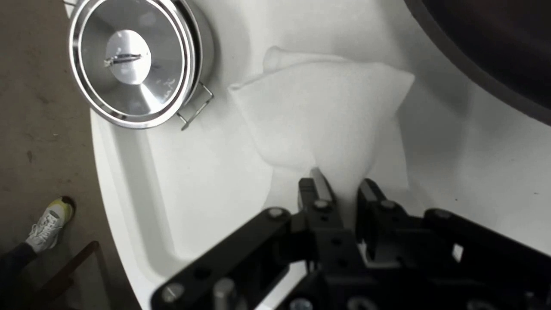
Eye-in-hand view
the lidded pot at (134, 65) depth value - 0.229m
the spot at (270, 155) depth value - 0.167m
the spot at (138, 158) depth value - 0.292m
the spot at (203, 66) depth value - 0.227m
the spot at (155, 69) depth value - 0.226m
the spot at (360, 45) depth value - 0.221m
